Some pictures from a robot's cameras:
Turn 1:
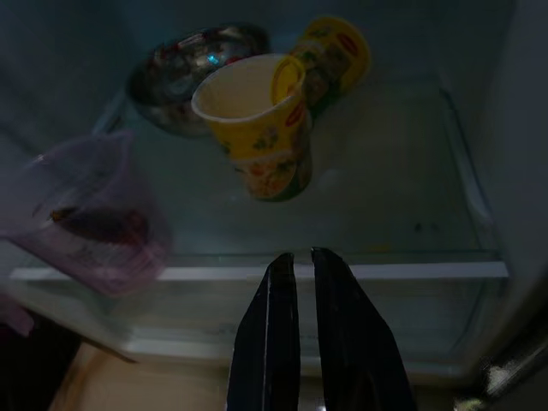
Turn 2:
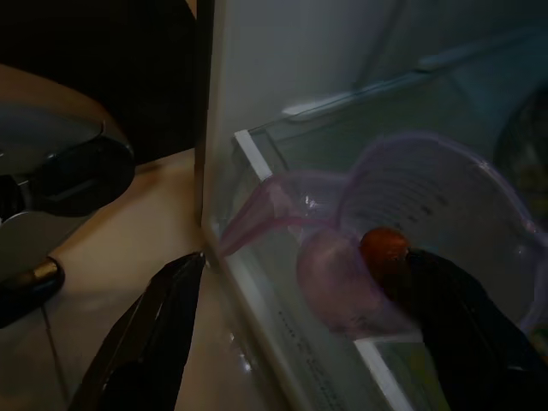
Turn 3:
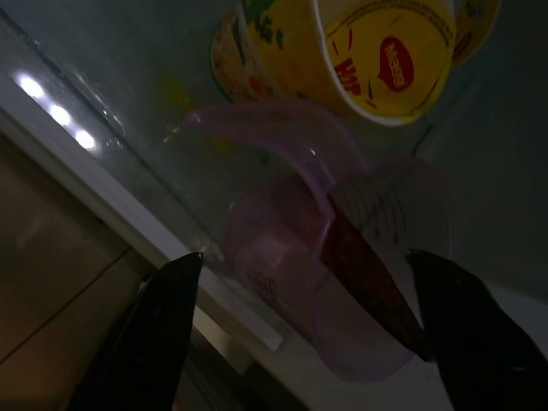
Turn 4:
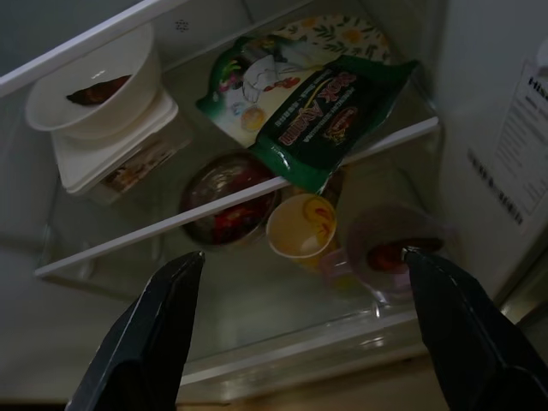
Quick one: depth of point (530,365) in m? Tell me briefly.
Point (530,365) is at a depth of 0.064 m.
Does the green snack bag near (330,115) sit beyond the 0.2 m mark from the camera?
Yes.
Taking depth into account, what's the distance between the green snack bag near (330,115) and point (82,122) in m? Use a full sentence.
Measured in 3D, the distance from the green snack bag near (330,115) to point (82,122) is 0.231 m.
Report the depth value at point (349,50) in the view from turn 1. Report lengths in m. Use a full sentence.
The z-distance from the camera to point (349,50) in the view from turn 1 is 0.342 m.
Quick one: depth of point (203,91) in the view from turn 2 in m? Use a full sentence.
Point (203,91) in the view from turn 2 lies at roughly 0.249 m from the camera.
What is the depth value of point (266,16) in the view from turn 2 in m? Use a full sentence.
Seen from the camera, point (266,16) in the view from turn 2 lies at a depth of 0.196 m.
